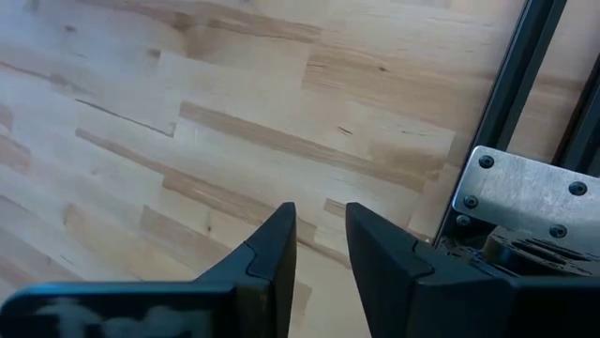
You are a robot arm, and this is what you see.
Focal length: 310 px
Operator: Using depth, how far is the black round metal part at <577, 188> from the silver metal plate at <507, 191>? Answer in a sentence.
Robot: Measured in 3D, the distance from the black round metal part at <577, 188> to the silver metal plate at <507, 191> is 3.8 cm.
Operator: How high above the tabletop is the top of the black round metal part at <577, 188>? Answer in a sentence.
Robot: The top of the black round metal part at <577, 188> is 2.9 cm above the tabletop.
